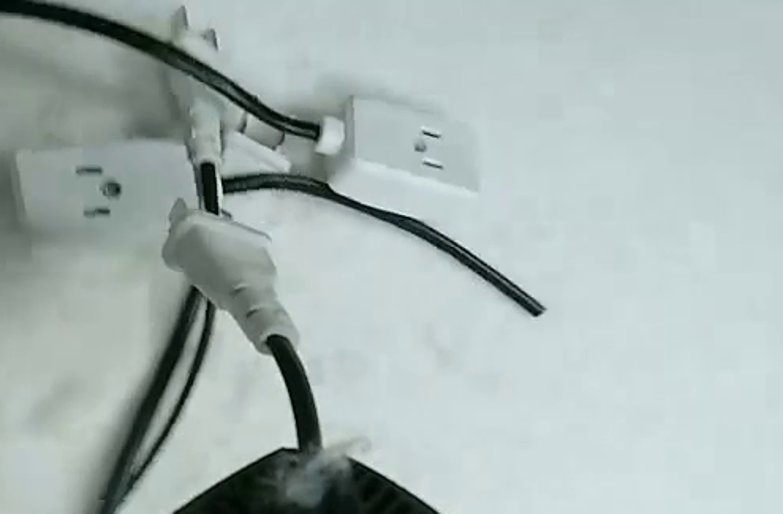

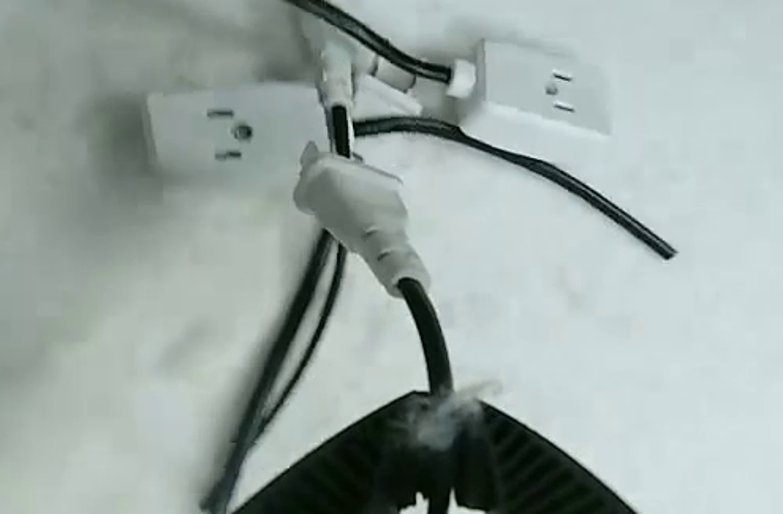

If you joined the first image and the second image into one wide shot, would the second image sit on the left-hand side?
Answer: Yes.
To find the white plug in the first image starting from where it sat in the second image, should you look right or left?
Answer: Left.
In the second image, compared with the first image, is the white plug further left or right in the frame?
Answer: Right.
